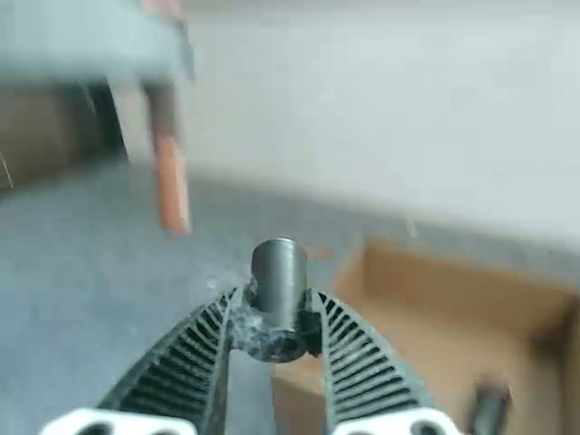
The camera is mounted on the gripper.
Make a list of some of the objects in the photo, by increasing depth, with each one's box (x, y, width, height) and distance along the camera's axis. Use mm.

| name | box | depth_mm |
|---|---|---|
| black cylindrical object | [469, 382, 42, 53] | 227 |
| brown cardboard box | [273, 242, 307, 193] | 309 |

